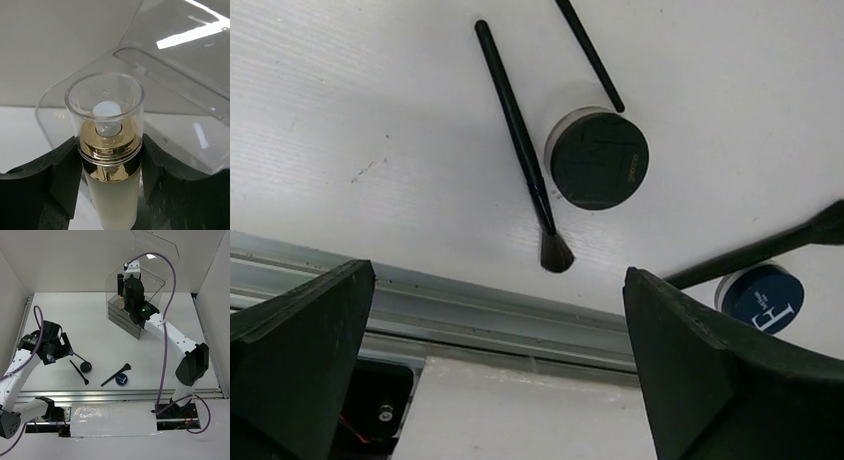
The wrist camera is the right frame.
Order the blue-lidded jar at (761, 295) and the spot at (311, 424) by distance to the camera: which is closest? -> The spot at (311, 424).
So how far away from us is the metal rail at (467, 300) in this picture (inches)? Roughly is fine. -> 14 inches.
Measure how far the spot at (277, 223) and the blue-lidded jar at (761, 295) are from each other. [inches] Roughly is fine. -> 14 inches.
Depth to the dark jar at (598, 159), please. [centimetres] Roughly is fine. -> 29 centimetres.
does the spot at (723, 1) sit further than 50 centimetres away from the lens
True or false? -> False.
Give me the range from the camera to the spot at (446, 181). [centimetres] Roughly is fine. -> 30 centimetres.
